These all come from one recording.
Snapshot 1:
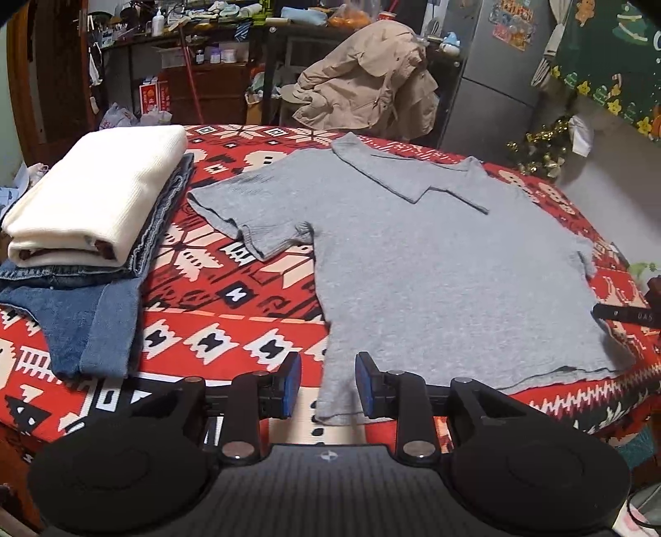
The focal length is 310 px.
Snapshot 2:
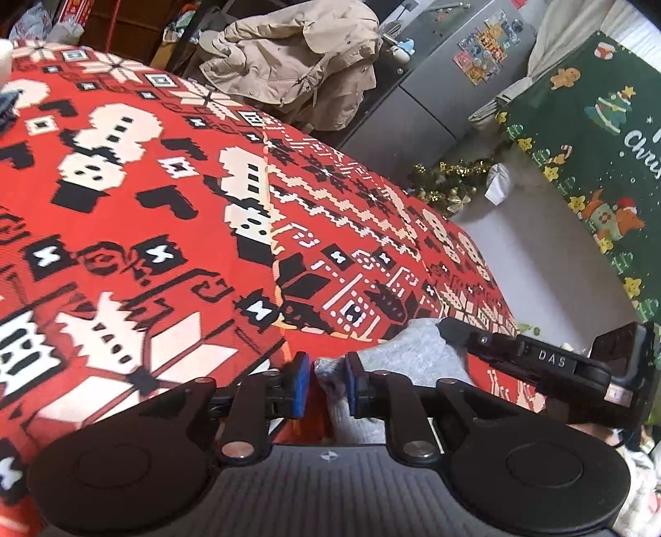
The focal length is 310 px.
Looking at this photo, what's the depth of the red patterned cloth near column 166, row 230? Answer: 16.8 cm
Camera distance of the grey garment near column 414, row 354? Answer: 20.8 cm
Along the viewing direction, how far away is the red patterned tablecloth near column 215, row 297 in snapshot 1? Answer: 23.3 cm
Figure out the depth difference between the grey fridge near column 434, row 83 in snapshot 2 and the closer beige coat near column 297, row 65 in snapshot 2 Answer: 49.2 cm
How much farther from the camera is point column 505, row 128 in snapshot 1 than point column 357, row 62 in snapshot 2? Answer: 62.1 cm
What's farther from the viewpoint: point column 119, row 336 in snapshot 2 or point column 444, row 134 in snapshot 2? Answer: point column 444, row 134 in snapshot 2
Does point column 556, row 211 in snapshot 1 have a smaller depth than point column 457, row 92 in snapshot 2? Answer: yep
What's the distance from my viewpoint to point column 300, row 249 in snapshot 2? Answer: 24.3 cm
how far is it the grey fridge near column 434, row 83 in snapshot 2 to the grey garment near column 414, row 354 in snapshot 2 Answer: 149.3 cm
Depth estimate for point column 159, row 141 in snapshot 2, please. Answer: 20.5 cm
